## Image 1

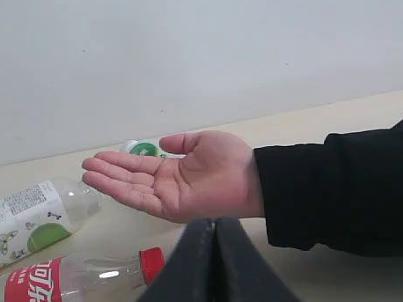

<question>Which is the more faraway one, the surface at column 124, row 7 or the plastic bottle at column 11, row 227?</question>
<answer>The surface at column 124, row 7</answer>
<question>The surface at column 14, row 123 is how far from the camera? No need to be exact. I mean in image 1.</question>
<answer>712 mm</answer>
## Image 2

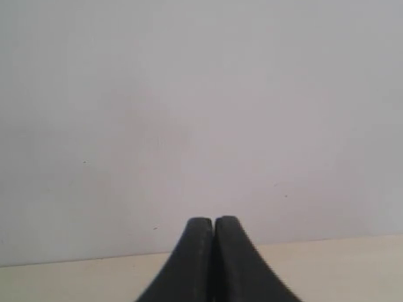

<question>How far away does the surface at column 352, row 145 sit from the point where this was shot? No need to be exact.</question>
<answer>626 mm</answer>
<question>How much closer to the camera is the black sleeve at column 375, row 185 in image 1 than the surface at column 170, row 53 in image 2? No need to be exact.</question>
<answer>288 mm</answer>
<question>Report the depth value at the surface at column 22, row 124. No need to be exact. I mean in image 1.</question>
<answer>713 mm</answer>
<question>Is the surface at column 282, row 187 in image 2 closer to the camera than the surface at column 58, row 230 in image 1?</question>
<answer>No</answer>
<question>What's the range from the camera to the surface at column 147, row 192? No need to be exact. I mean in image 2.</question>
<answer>666 mm</answer>
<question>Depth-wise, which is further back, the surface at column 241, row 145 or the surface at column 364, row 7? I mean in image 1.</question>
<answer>The surface at column 364, row 7</answer>
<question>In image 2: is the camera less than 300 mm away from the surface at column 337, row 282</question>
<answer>No</answer>
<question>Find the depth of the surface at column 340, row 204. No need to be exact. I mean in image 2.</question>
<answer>663 mm</answer>
